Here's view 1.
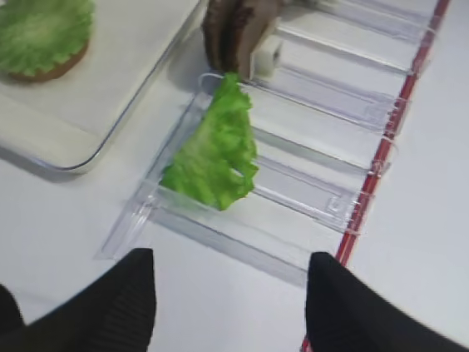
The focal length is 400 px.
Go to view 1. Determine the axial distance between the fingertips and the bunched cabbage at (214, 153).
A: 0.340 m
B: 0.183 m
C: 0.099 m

B

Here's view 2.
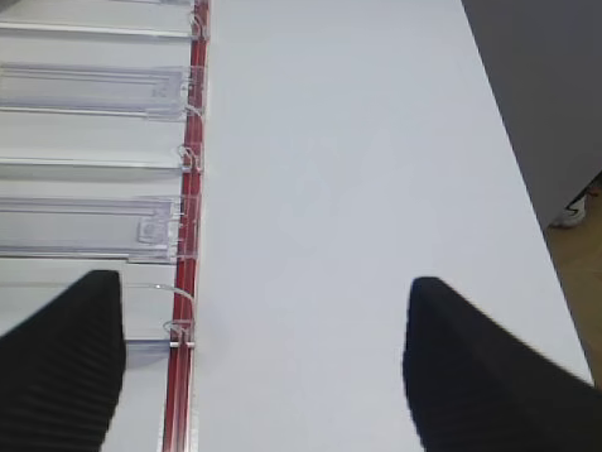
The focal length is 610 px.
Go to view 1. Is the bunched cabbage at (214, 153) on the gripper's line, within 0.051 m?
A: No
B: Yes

B

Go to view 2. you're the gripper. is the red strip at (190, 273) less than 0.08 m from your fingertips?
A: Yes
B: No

B

